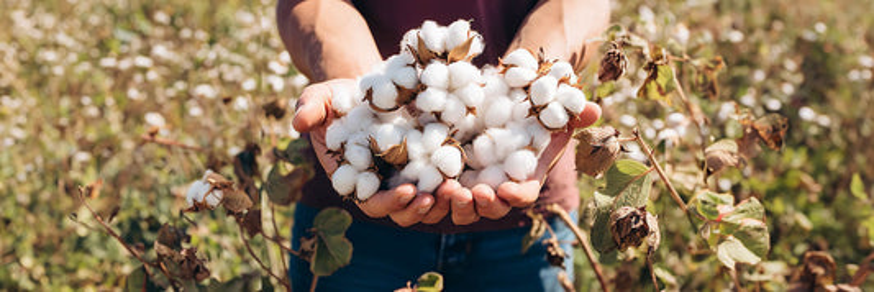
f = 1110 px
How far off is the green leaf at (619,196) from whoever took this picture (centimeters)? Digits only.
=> 92.9
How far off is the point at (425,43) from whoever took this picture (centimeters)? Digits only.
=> 87.5
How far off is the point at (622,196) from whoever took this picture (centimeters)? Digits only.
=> 92.9
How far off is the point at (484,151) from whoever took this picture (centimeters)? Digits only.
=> 89.6
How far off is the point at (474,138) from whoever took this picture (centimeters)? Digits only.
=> 92.7
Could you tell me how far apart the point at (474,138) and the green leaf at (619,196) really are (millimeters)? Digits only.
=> 130
